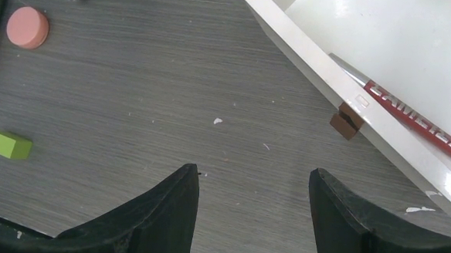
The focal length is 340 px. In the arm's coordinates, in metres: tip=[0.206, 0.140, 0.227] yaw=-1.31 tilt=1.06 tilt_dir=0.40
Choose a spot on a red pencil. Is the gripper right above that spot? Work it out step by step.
Red pencil: at (415, 119)
Going straight down, the gripper lands at: (304, 184)
Error right in the image: about 0.094 m
Error up in the image: about 0.045 m
Image right, in the arm's axes = (cos(yaw), sin(yaw)) = (cos(-1.31), sin(-1.31)) = (0.258, -0.966)
Image up, in the arm's axes = (-sin(yaw), cos(yaw)) = (0.966, 0.258)
Move = error right * image right + error up * image up = 0.094 * (0.258, -0.966) + 0.045 * (0.966, 0.258) = (0.068, -0.079) m
New position = tip + move = (0.206, 0.140) + (0.068, -0.079) = (0.274, 0.061) m
Length of the move = sqrt(0.068^2 + (-0.079)^2) = 0.104 m
Lined up (within 0.02 m)? 0.104 >= 0.02, so no
